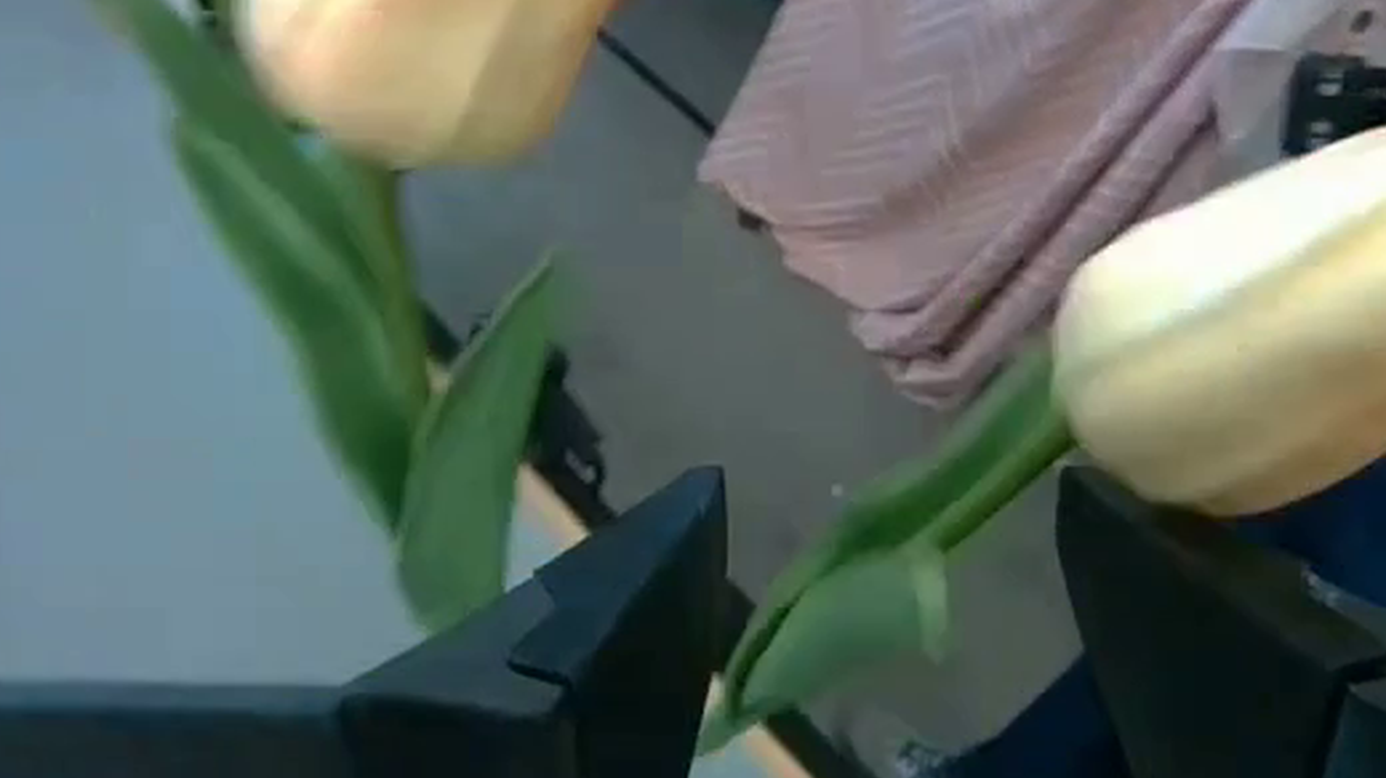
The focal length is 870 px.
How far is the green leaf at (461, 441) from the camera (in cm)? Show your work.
True span ≈ 1.7 cm
Endpoints: (420, 433), (522, 454)
Span in the image = sqrt((522 - 420)^2 + (454 - 433)^2) = 104 px
Depth = focal length * true span / span in the image = 870 * 1.7 / 104 = 14.2 cm
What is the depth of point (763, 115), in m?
2.191
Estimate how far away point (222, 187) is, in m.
0.120
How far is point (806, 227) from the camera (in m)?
2.200
